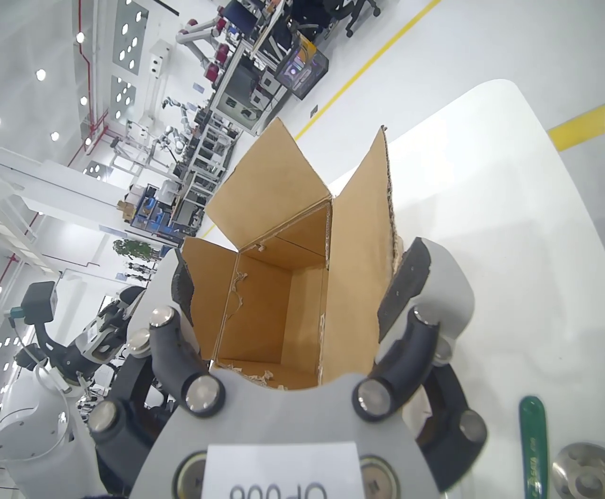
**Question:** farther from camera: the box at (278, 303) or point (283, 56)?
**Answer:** Point (283, 56)

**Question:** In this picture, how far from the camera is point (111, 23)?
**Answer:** About 433 cm

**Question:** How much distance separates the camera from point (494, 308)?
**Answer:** About 24 cm

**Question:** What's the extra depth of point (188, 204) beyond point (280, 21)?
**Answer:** About 250 cm

